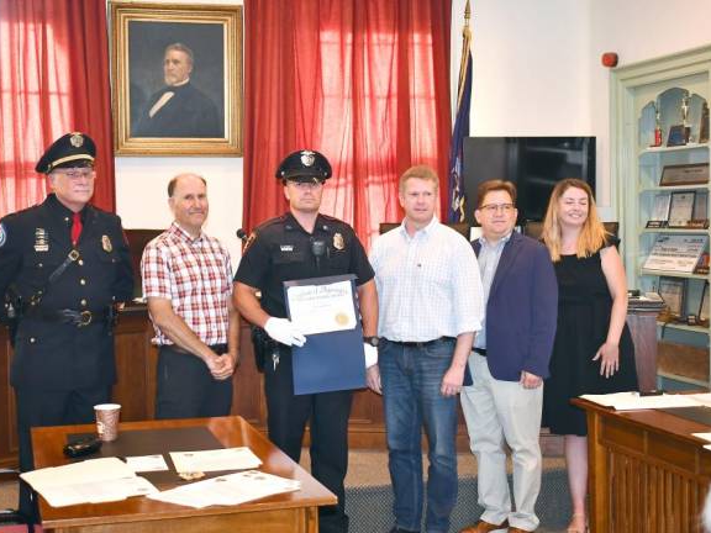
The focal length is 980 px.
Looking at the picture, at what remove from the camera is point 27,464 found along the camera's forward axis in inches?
138

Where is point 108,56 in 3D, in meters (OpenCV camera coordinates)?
(-1.78, -1.52, 7.02)

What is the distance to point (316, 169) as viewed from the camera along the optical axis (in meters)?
3.77

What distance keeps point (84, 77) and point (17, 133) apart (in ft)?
2.02

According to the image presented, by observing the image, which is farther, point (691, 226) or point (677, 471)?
point (691, 226)

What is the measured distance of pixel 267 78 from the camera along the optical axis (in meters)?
7.26

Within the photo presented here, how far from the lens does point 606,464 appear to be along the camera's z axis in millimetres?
3397

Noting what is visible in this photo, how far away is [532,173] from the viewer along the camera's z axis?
24.2 ft

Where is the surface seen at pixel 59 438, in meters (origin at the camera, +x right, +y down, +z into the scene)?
(-0.89, 0.52, 2.95)

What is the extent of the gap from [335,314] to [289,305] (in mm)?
181

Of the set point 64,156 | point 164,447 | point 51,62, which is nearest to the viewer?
point 164,447

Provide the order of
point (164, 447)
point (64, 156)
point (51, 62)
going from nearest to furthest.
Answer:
point (164, 447)
point (64, 156)
point (51, 62)

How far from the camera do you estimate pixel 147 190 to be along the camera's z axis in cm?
721

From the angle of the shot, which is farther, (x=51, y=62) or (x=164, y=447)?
(x=51, y=62)

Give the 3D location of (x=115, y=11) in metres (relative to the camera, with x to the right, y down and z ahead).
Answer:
(-1.73, -1.83, 7.01)

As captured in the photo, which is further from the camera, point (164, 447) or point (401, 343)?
point (401, 343)

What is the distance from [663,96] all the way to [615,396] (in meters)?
4.41

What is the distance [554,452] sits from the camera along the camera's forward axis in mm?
5360

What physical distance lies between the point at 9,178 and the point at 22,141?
0.91ft

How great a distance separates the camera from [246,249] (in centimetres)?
384

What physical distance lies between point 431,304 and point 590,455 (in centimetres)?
86

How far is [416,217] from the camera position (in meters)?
3.95

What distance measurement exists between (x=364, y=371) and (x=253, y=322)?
18.4 inches
